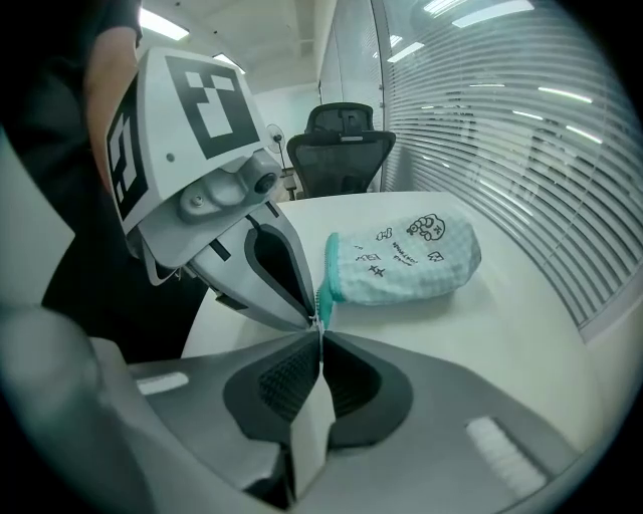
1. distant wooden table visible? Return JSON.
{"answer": false}
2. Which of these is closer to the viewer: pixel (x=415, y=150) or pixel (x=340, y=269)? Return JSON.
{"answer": "pixel (x=340, y=269)"}
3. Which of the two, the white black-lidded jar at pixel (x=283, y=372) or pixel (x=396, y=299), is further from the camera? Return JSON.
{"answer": null}
